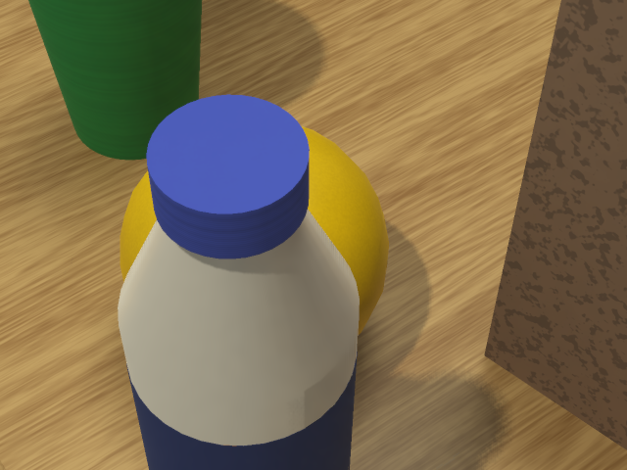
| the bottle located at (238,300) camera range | 0.227 m |
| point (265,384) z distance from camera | 0.237 m |
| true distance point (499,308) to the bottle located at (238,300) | 0.147 m |
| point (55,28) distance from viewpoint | 0.380 m |
